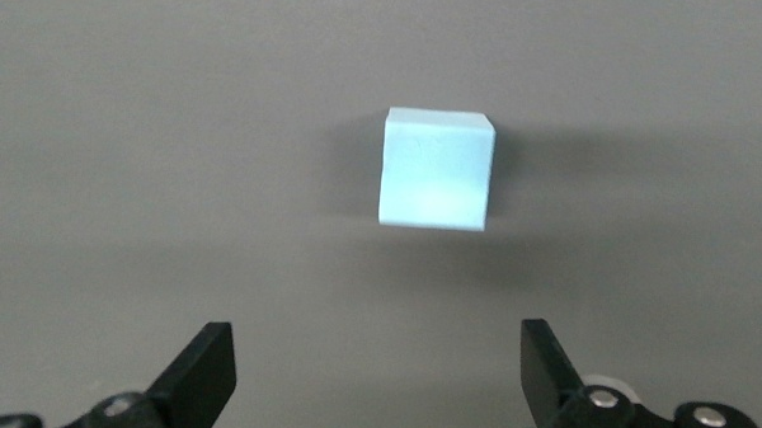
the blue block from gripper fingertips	0.119 metres
